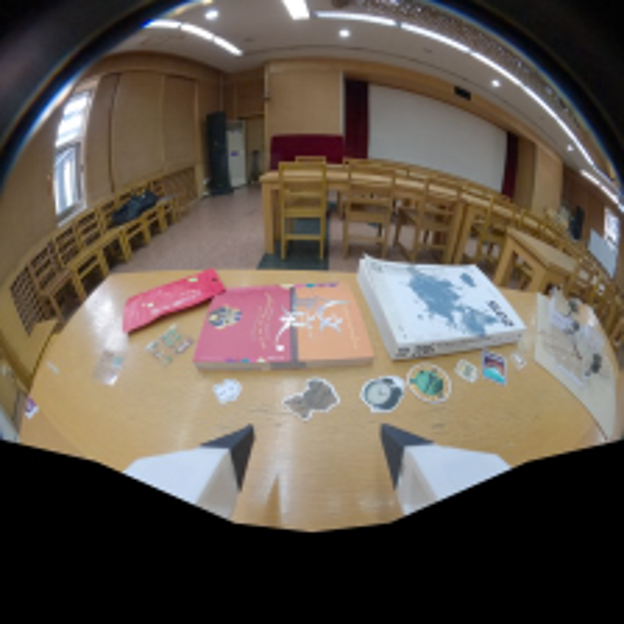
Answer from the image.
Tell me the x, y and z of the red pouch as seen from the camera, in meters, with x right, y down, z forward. (-0.304, -0.011, 0.363)
